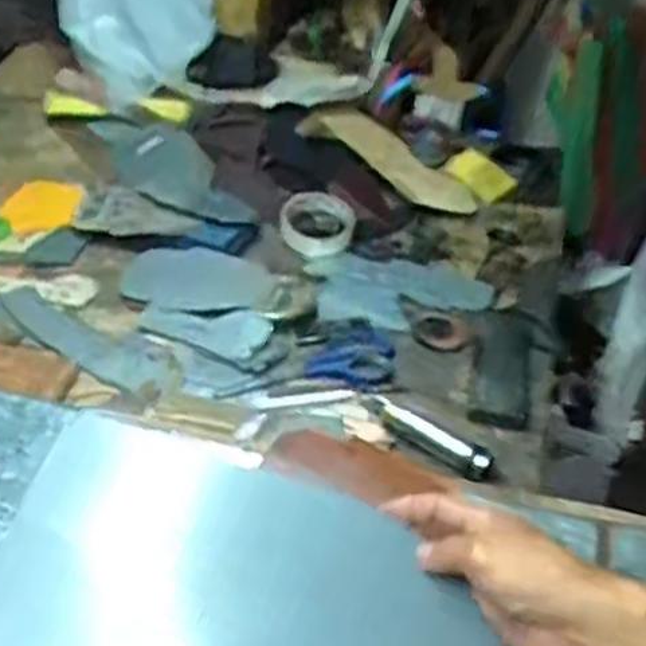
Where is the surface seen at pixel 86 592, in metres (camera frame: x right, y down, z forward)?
(-0.139, 0.158, 0.494)

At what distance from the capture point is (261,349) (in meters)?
0.827

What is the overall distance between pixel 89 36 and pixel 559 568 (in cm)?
100.9

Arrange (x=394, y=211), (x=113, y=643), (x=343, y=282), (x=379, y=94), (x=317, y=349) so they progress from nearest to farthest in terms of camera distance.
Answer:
1. (x=113, y=643)
2. (x=317, y=349)
3. (x=343, y=282)
4. (x=394, y=211)
5. (x=379, y=94)

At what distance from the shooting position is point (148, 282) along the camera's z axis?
2.961ft

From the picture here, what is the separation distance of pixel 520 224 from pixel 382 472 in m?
0.520

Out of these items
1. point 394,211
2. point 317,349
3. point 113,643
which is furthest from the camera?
point 394,211

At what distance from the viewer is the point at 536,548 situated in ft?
1.531

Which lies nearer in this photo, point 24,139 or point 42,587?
point 42,587

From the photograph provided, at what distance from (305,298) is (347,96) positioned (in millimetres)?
418

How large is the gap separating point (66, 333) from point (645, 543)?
564 mm

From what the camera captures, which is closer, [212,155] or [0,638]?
[0,638]

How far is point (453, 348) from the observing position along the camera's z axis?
33.06 inches

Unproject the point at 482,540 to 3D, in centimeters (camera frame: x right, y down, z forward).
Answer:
(9.2, 12.5, 48.4)

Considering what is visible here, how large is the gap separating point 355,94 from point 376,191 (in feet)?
0.501

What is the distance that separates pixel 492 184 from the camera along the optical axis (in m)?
1.148

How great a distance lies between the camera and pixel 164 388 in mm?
808

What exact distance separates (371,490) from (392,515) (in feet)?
0.446

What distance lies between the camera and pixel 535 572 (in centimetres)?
45.9

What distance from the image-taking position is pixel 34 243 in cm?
97.2

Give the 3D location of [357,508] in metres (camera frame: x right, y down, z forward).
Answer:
(0.022, 0.117, 0.532)

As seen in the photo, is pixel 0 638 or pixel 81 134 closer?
pixel 0 638

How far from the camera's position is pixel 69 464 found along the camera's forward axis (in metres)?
0.545
